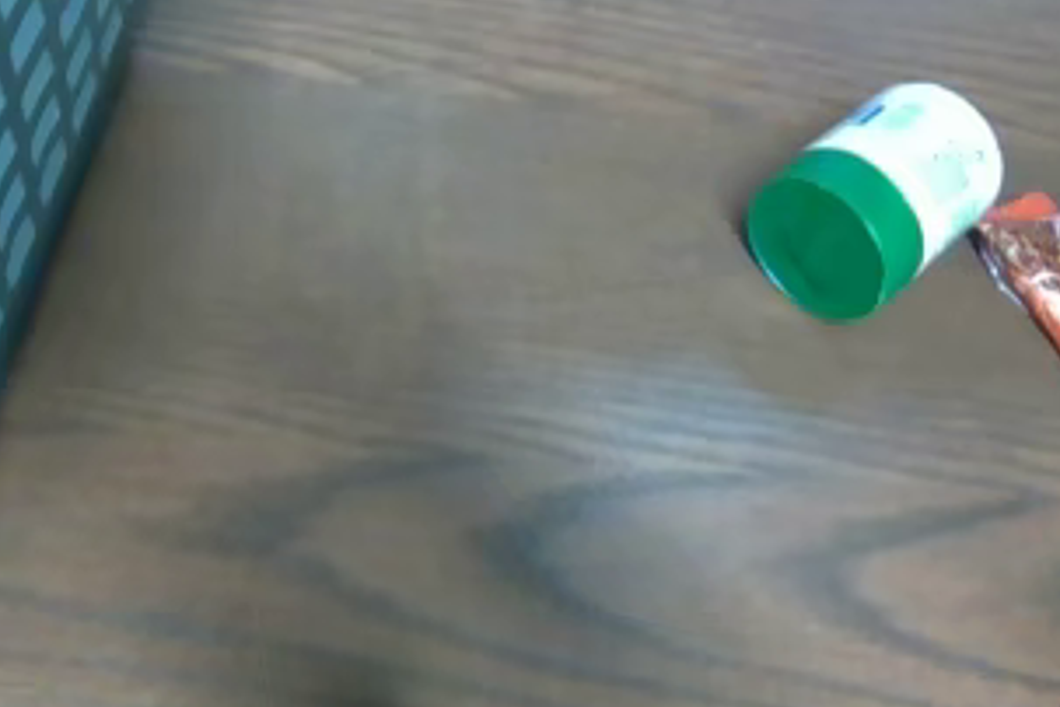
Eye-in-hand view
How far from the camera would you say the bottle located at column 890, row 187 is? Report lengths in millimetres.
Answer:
It's about 420 millimetres away.
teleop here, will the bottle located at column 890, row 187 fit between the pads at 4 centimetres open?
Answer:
no
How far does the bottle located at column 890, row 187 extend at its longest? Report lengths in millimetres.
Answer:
My estimate is 100 millimetres.
